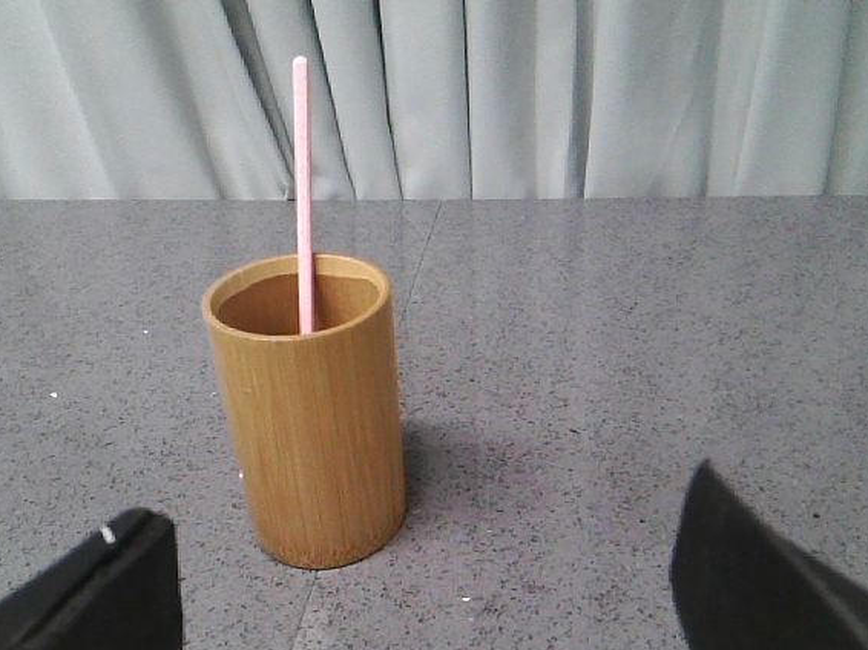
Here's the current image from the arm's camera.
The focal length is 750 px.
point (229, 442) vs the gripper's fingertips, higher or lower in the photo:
higher
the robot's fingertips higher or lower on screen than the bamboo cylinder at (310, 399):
lower
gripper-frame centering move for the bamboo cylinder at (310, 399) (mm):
43 left; 55 down
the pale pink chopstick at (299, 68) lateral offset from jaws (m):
0.05 left
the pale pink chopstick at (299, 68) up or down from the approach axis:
up
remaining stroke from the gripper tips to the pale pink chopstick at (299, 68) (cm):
26
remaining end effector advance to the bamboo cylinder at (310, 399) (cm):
18
